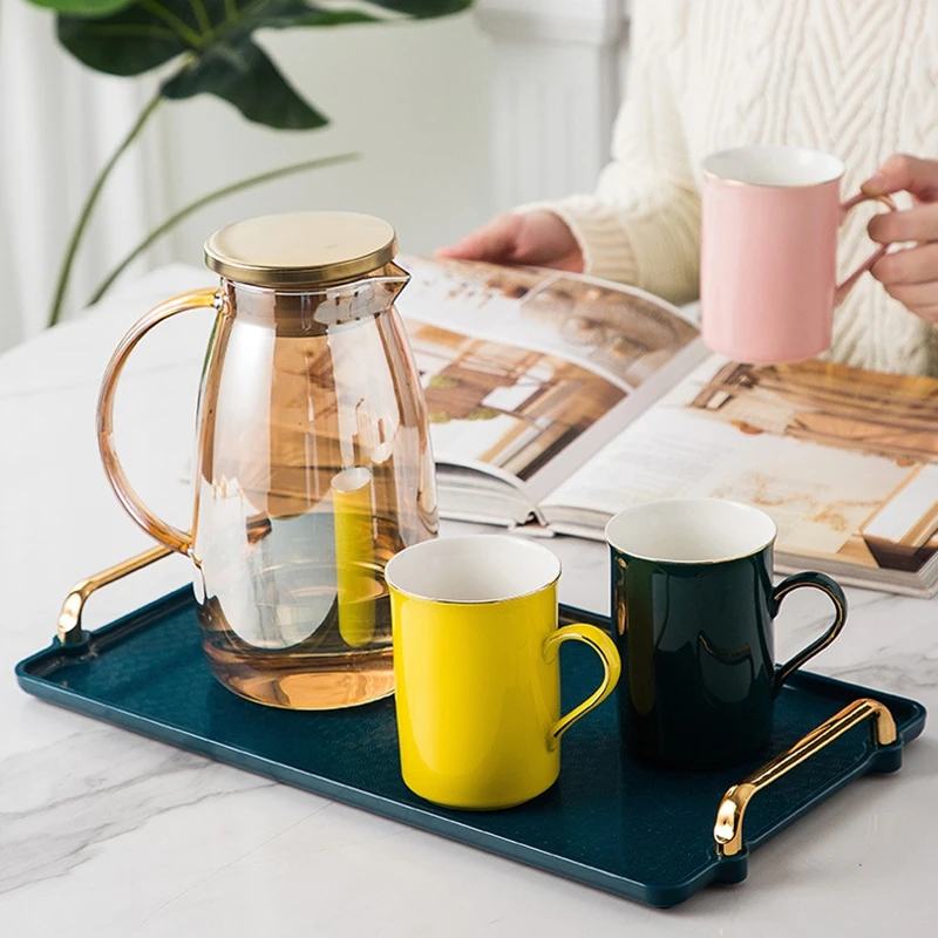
Determine the distance from the magazine page near (529, 360) to the glass pitcher near (299, 459). Measure in inches. Number only.
15.4
Find the depth of the yellow ceramic mug near (483, 668). Measure in inches. Number only.
35.6
I'd like to know the distance between the pink ceramic mug near (773, 252) and the teal rectangular tray near (551, 828). Measure in inches. Number only.
16.3
i wonder if the glass pitcher near (299, 459) is wider than 7 inches
Reply YES or NO.
NO
I'm curious how long the glass pitcher near (299, 459) is. Measure in inches. Number only.
8.7
Width across the magazine page near (529, 360), please. Measure in inches. Number only.
6.7
Which one is more distant from the lens: the pink ceramic mug near (773, 252) or the teal rectangular tray near (551, 828)?
pink ceramic mug
Now determine: the dark green ceramic mug near (700, 630) or the magazine page near (529, 360), which is farther from the camera?
magazine page
